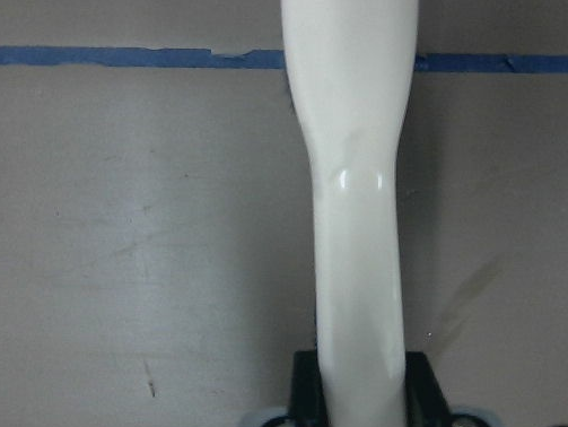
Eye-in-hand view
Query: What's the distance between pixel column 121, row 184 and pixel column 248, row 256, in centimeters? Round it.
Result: 8
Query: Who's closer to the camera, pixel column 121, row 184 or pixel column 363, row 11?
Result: pixel column 363, row 11
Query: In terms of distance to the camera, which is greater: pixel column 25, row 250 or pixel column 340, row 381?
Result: pixel column 25, row 250
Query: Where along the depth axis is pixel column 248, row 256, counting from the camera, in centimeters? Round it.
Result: 32
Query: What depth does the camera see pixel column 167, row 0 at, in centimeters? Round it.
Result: 28
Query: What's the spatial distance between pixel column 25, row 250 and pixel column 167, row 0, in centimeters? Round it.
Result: 16
